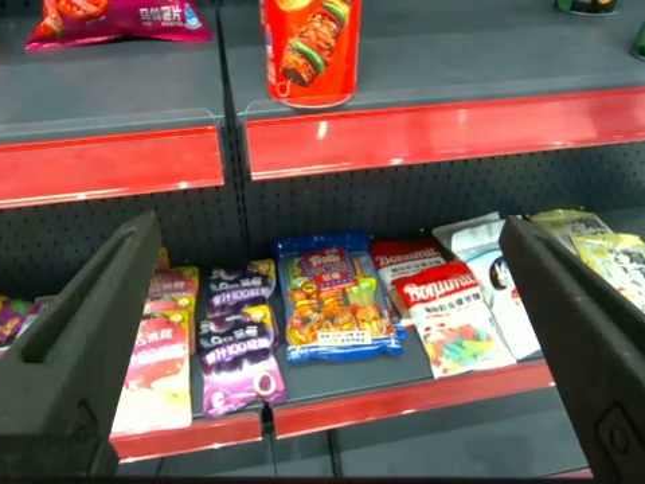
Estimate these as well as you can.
Operator: What's the z-distance of the candy packets located at (x=335, y=303) from the camera? Reply in plain English.
Robot: From the lens, the candy packets located at (x=335, y=303) are about 25.9 inches away.
Operator: Which is farther from the spot the photo was taken from, the spot at (x=182, y=252) or the spot at (x=18, y=85)? Reply in plain English.
Robot: Of the spot at (x=182, y=252) and the spot at (x=18, y=85), the one farther from the camera is the spot at (x=182, y=252).
Operator: Tell me the distance from the camera to the spot at (x=640, y=434). Reply in plain English.
Robot: The spot at (x=640, y=434) is at a depth of 3.0 inches.
Operator: Guess how far the spot at (x=55, y=70) is from the lens. Reply in plain English.
Robot: The spot at (x=55, y=70) is at a depth of 14.2 inches.
Operator: Not the pixel distance, the real one: how far is the spot at (x=182, y=252) from the candy packets located at (x=335, y=303)? Reply in plain English.
Robot: The estimated distance from the candy packets located at (x=335, y=303) to the spot at (x=182, y=252) is 11.3 inches.
